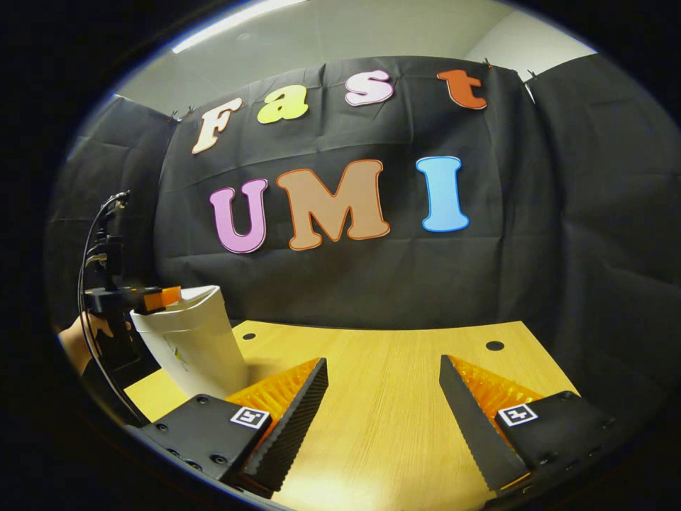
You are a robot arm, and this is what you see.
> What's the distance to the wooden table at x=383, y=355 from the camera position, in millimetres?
582
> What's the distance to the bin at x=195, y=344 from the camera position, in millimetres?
355
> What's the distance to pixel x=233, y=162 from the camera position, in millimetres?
881
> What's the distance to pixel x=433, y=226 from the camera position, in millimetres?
707
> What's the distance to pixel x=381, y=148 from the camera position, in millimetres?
714
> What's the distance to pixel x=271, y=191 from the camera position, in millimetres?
849
